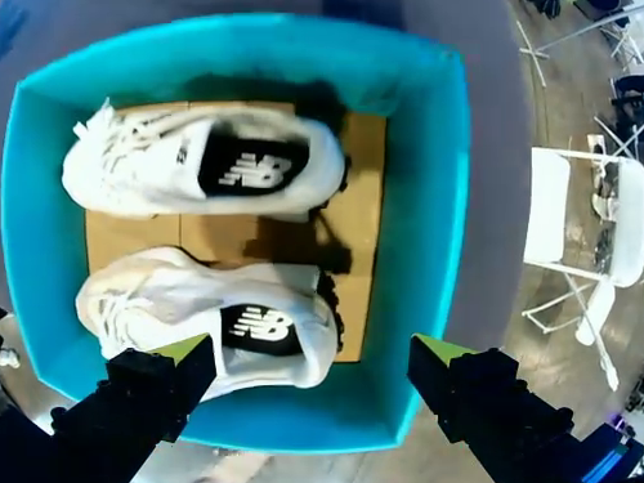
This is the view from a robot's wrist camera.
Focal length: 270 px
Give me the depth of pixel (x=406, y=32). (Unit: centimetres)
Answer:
Approx. 25.1 centimetres
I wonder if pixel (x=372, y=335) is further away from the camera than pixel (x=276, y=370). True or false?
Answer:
True
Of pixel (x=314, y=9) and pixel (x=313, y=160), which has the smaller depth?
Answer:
Pixel (x=313, y=160)
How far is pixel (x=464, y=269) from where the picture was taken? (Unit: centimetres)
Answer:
Approx. 31.1 centimetres
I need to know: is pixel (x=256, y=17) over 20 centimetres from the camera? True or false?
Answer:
False
